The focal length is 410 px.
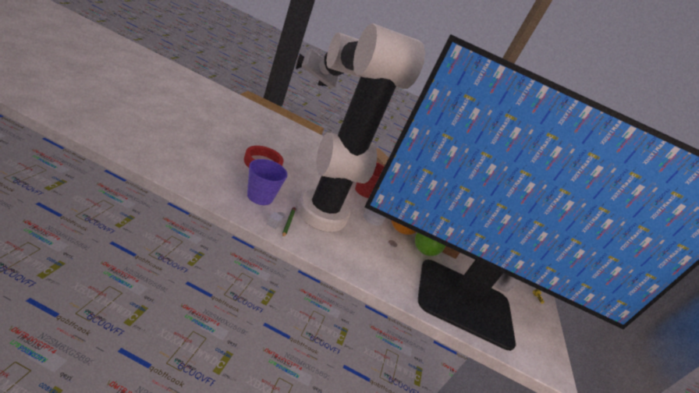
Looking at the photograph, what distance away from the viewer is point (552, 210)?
74.1 centimetres

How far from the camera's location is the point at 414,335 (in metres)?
1.93

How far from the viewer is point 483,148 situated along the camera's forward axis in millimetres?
718

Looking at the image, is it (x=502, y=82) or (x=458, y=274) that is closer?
(x=502, y=82)

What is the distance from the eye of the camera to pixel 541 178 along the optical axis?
28.32 inches

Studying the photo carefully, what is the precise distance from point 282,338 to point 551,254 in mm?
1185

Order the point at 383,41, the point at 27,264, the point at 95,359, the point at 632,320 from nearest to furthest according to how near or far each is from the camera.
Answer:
the point at 383,41 → the point at 632,320 → the point at 95,359 → the point at 27,264

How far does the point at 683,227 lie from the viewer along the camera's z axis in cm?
70.2

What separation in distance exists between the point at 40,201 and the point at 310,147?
1338mm

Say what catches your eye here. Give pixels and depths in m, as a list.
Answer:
- cup (261, 186): 0.861 m
- monitor (537, 196): 0.736 m
- cube (274, 220): 0.842 m

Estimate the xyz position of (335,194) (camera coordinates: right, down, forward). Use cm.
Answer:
(-3.1, -0.4, 87.9)

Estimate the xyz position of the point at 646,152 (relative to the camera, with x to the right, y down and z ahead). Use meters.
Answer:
(0.483, -0.072, 0.660)

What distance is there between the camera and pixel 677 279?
749 millimetres

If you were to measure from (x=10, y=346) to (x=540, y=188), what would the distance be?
157.1 cm

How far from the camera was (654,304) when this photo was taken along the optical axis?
81.4cm

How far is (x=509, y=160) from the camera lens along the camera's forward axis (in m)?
0.72

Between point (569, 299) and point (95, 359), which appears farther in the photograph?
point (95, 359)

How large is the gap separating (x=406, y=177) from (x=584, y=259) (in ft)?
1.22
